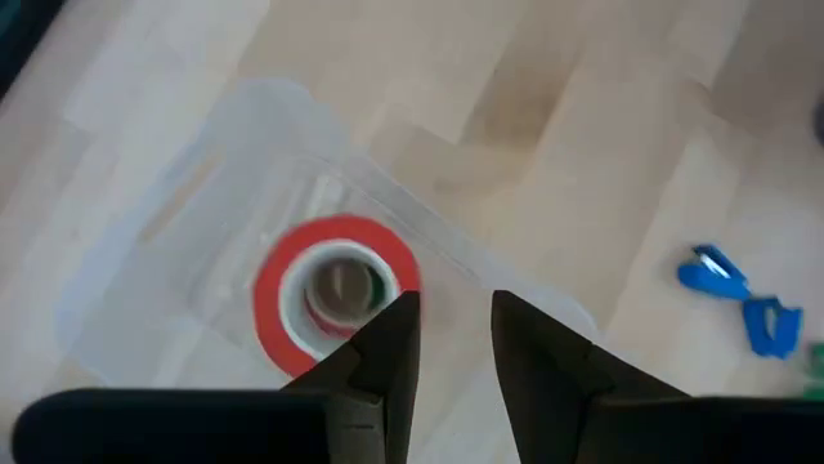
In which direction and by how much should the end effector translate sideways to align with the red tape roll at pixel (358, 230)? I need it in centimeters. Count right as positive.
-3.3

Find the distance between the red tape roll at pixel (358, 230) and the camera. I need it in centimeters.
16.4

